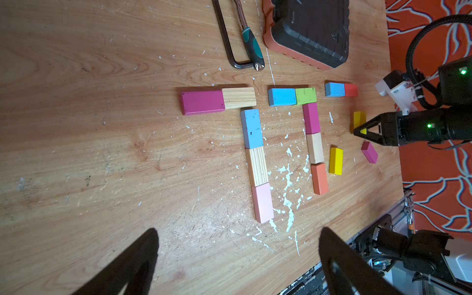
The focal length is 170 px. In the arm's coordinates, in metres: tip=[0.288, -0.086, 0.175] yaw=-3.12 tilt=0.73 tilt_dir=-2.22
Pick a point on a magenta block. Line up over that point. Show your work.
Magenta block: at (199, 101)
Spot straight below the gripper: (184, 189)
Error right in the image ~ 0.014 m
Error up in the image ~ 0.115 m
Image right, in the arm's axes = (cos(yaw), sin(yaw)) = (cos(-3.12), sin(-3.12)) = (-1.000, -0.022)
Image up, in the arm's axes = (-sin(yaw), cos(yaw)) = (0.022, -1.000)
Move = error right * image right + error up * image up = 0.014 * (-1.000, -0.022) + 0.115 * (0.022, -1.000) = (-0.011, -0.115) m
Target = tip + move = (0.288, -0.086) + (-0.011, -0.115) = (0.277, -0.201) m
Distance to move = sqrt((-0.011)**2 + (-0.115)**2) = 0.116 m
Lined up before the move (within 0.02 m)? 0.116 >= 0.02, so no
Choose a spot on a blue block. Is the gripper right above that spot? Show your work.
Blue block: at (249, 115)
Spot straight below the gripper: (184, 189)
Error right in the image ~ 0.099 m
Error up in the image ~ 0.106 m
Image right, in the arm's axes = (cos(yaw), sin(yaw)) = (cos(-3.12), sin(-3.12)) = (-1.000, -0.022)
Image up, in the arm's axes = (-sin(yaw), cos(yaw)) = (0.022, -1.000)
Move = error right * image right + error up * image up = 0.099 * (-1.000, -0.022) + 0.106 * (0.022, -1.000) = (-0.097, -0.108) m
Target = tip + move = (0.288, -0.086) + (-0.097, -0.108) = (0.191, -0.194) m
Distance to move = sqrt((-0.097)**2 + (-0.108)**2) = 0.145 m
Lined up (within 0.02 m)? 0.145 >= 0.02, so no
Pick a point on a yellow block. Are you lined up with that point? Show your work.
Yellow block: at (336, 153)
Spot straight below the gripper: (184, 189)
Error right in the image ~ 0.338 m
Error up in the image ~ 0.050 m
Image right, in the arm's axes = (cos(yaw), sin(yaw)) = (cos(-3.12), sin(-3.12)) = (-1.000, -0.022)
Image up, in the arm's axes = (-sin(yaw), cos(yaw)) = (0.022, -1.000)
Move = error right * image right + error up * image up = 0.338 * (-1.000, -0.022) + 0.050 * (0.022, -1.000) = (-0.337, -0.057) m
Target = tip + move = (0.288, -0.086) + (-0.337, -0.057) = (-0.049, -0.143) m
Distance to move = sqrt((-0.337)**2 + (-0.057)**2) = 0.342 m
Lined up (within 0.02 m)? 0.342 >= 0.02, so no
